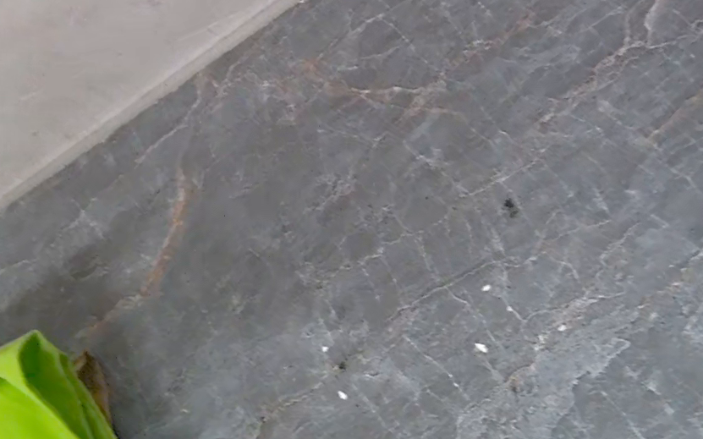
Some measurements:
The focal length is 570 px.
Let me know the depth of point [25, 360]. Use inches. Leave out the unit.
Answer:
10.7
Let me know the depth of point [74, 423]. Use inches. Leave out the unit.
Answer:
10.9
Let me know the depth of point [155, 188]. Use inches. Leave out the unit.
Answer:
14.2
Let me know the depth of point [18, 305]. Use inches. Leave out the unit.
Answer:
14.8
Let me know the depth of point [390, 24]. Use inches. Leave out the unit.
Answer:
13.2
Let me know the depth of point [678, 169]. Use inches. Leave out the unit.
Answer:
10.3
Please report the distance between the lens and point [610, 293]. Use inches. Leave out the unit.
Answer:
10.1
